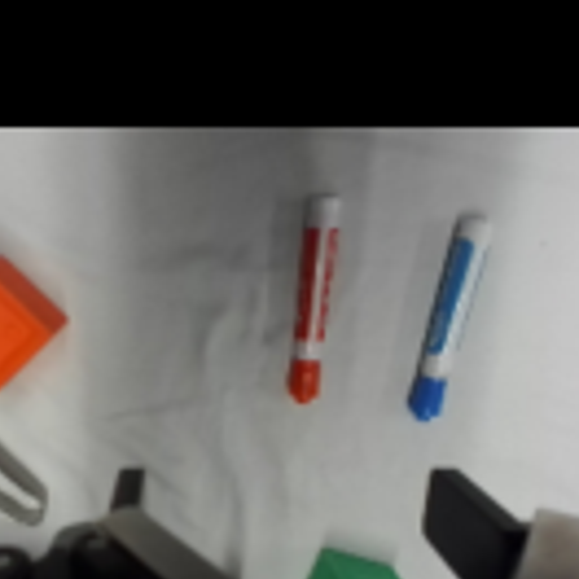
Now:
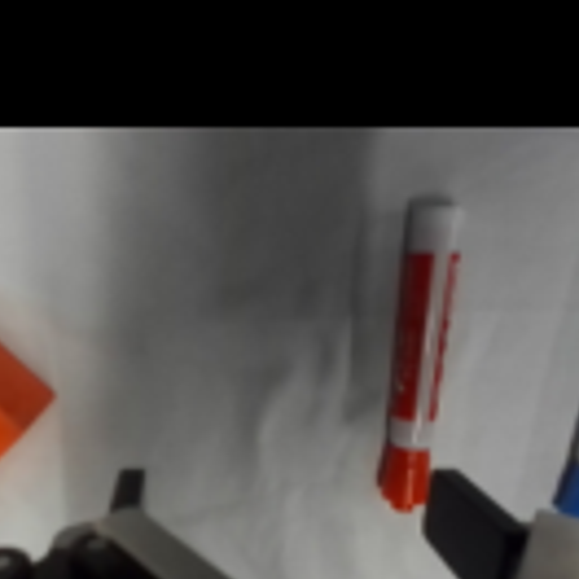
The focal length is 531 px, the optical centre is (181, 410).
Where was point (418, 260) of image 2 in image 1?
[311, 233]
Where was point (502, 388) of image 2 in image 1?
[370, 321]
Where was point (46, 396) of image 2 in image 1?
[63, 320]
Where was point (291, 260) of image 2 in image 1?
[228, 230]
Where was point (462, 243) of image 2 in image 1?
[341, 222]
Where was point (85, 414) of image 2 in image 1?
[88, 333]
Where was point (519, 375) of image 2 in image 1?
[382, 313]
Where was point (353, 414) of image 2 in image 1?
[270, 338]
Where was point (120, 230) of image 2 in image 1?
[114, 206]
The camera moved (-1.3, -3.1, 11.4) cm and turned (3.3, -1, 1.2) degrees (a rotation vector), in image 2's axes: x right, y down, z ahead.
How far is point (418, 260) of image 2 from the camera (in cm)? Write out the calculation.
Same point in image 1: (311, 233)
Lens distortion: small
Corrected for the turn = (311, 233) rotated by (-3.3, 1, -1.2) degrees = (315, 263)
Disparity in x = 315 - 418 = -103 px
Pixels from centre = 315 - 181 = 134 px
Depth = (focal length × move right - pixels from centre × move ahead) / disparity = (531 × (-1.3) - 134 × 11.4) / (-103) = (-690.3 - 1527.6) / (-103) = -2217.9 / (-103) = 21.5 cm
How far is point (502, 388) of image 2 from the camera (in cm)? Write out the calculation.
Same point in image 1: (370, 321)
Lens distortion: small
Corrected for the turn = (370, 321) rotated by (-3.3, 1, -1.2) degrees = (377, 348)
Disparity in x = 377 - 502 = -125 px
Pixels from centre = 377 - 181 = 196 px
Depth = (focal length × move right - pixels from centre × move ahead) / disparity = (531 × (-1.3) - 196 × 11.4) / (-125) = (-690.3 - 2234.4) / (-125) = -2924.7 / (-125) = 23.4 cm
